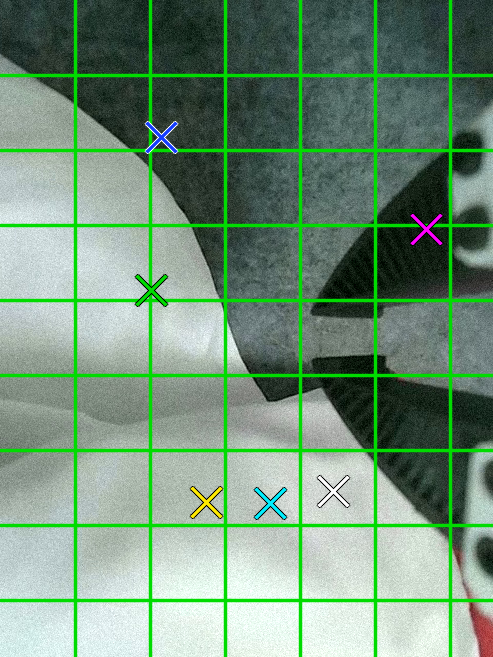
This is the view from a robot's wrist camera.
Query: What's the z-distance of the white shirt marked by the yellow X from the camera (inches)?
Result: ~4.1 in
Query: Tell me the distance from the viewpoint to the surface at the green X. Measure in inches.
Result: ~6.1 in
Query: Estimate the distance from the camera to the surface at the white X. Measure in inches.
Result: ~5.1 in
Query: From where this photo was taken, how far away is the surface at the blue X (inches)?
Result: ~6.0 in
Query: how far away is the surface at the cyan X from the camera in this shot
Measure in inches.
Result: ~4.5 in
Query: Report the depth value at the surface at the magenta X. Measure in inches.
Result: ~3.1 in
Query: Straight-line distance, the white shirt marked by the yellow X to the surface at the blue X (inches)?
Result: ~4.5 in
